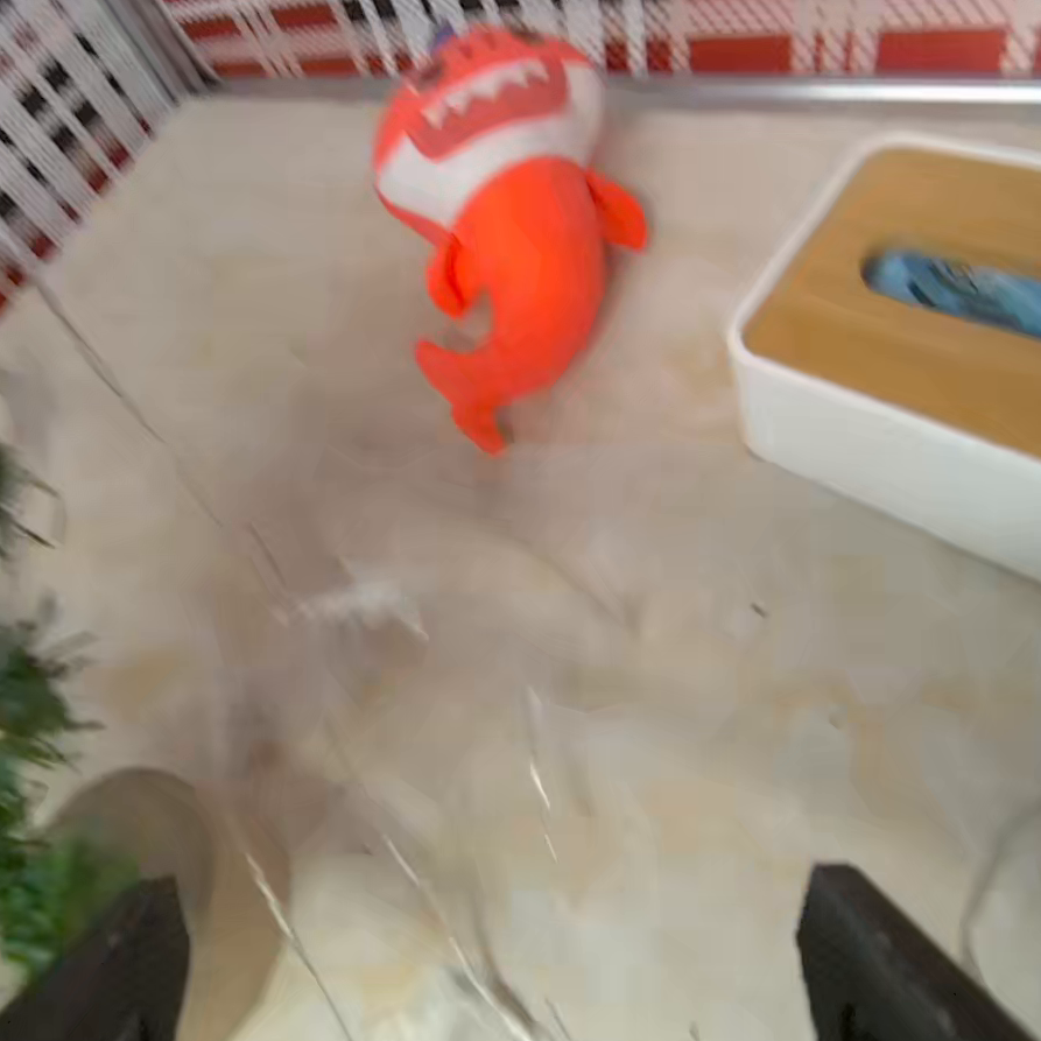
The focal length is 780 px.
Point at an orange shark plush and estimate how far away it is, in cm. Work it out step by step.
Pixel: (486, 141)
Edge pixels: (470, 31), (552, 383)
Size in the image = √((552 − 470)² + (383 − 31)²) = 361 px
Physical size ≈ 17.9 cm
Depth = focal length × physical size / size in the image = 780 × 17.9 / 361 = 38.7 cm
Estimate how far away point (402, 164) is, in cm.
40.6
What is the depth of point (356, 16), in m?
0.629
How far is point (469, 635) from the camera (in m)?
0.347
